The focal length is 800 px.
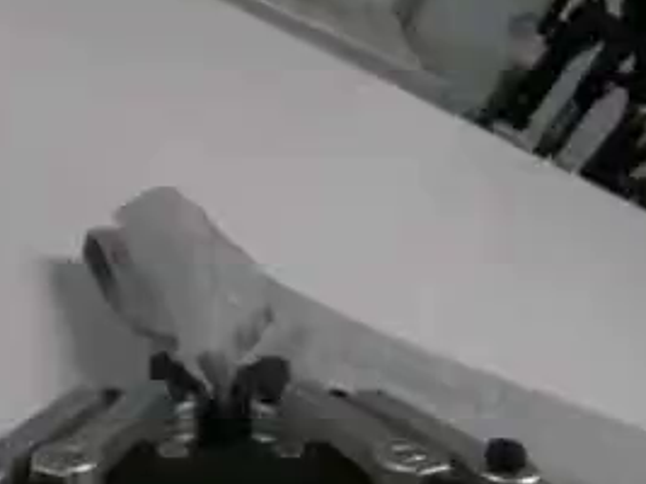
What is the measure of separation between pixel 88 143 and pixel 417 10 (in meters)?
1.059

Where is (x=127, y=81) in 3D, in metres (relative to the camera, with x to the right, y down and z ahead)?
(-0.091, -0.074, 0.358)

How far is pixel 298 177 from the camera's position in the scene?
36.9 centimetres

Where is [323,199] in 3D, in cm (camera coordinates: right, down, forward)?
(-0.1, -1.9, 36.4)

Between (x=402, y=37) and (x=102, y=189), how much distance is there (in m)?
0.947

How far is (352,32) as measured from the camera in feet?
3.383

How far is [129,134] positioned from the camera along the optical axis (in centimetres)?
31.2

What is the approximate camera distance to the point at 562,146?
1.201 meters

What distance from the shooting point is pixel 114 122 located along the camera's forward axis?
1.031 ft

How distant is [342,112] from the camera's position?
0.490 metres

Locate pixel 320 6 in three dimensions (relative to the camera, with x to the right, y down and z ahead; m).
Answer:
(-0.005, -0.316, 1.070)

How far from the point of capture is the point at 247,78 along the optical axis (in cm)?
45.7

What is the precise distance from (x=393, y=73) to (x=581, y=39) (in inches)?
15.70

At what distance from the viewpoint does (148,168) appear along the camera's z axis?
0.973 ft

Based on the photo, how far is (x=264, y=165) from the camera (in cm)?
36.2
